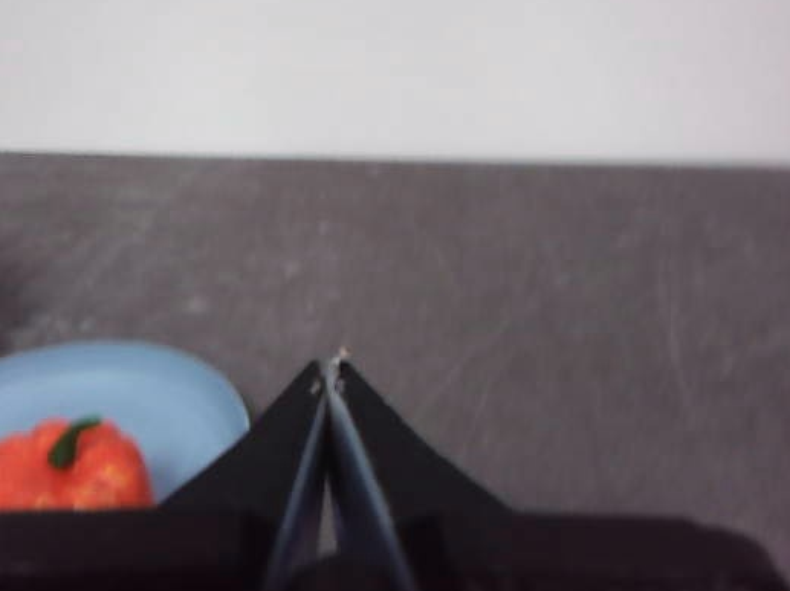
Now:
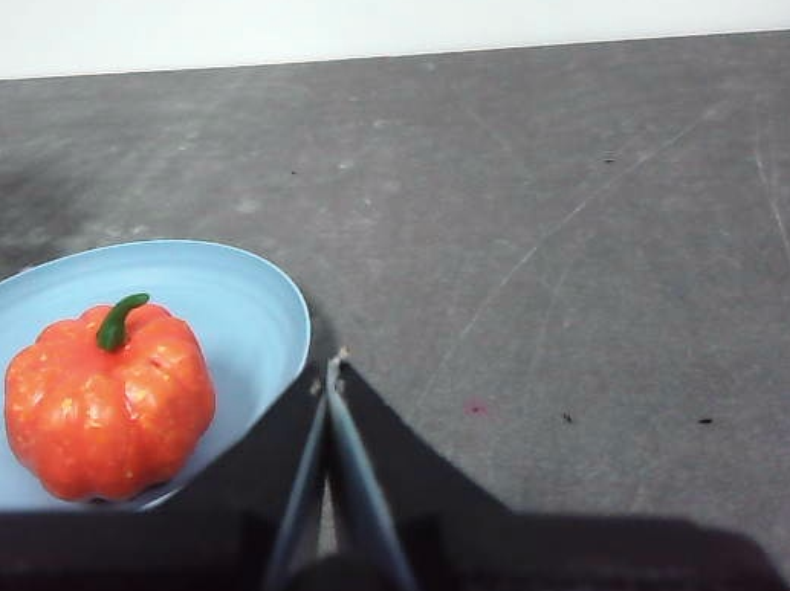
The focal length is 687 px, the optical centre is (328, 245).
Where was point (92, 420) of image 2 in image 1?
hidden
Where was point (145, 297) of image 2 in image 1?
[97, 418]
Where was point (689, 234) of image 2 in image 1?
[597, 360]
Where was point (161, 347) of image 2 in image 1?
[109, 467]
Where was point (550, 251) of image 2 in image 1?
[475, 369]
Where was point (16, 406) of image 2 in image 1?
out of view
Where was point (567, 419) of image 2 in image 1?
hidden
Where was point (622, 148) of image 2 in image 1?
[543, 270]
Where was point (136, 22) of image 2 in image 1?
[97, 108]
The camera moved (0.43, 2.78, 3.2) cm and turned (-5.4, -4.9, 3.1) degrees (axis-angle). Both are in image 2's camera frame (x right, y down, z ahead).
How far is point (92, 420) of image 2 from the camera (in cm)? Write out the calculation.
Same point in image 1: hidden, so can't triangulate
Depth by eye ~ 24.4 cm
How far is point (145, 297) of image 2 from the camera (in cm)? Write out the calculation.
Same point in image 1: (97, 418)
Lens distortion: small
With the camera's turn undone = (97, 418) rotated by (5.4, 4.9, -3.1) degrees = (172, 357)
Disparity in y = 357 - 297 = 60 px
Pixels from centre = 357 - 245 = 112 px
Depth = (focal length * move down - pixels from centre * move ahead) / disparity = (687 * 2.78 - 112 * 3.2) / 60 = (1909.86 - 358.4) / 60 = 1551.46 / 60 = 25.9 cm
